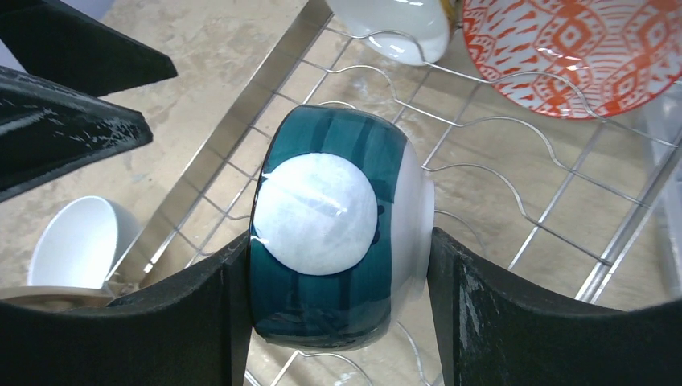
[request] Work out how far the patterned bowl at column 342, row 227 is from the camera's viewpoint.
[A] 7.1 in [B] 11.1 in [C] 4.5 in
[reply] [C]
[request] With the gripper opened to 1 in, will the patterned bowl at column 342, row 227 fit between the fingers?
[A] Yes [B] No
[reply] [B]
